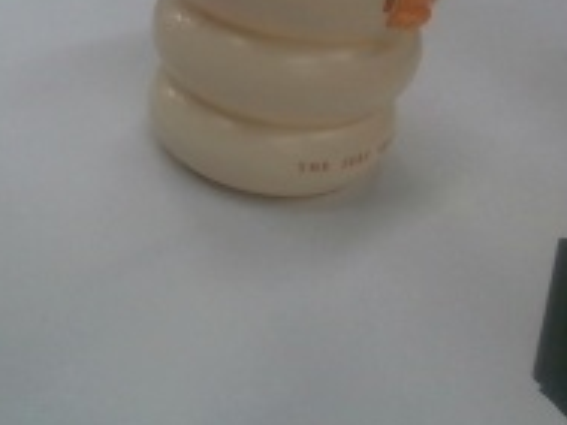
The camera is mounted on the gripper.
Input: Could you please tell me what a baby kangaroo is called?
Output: A joey
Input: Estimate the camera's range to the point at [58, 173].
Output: Looks like 24.8 cm.
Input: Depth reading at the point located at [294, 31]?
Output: Around 21.2 cm.
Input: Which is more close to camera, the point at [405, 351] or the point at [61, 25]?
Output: The point at [405, 351] is nearer.
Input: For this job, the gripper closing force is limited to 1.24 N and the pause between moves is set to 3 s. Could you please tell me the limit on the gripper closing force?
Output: 1.24 N
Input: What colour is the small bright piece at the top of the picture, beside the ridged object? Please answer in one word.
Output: Orange
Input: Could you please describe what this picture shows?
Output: The lower part of a glossy, ridged, rounded object with small lettering near its base stands on a pale surface, with a dark shape at the right edge.
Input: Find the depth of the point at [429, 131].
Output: 32.1 cm, roughly.
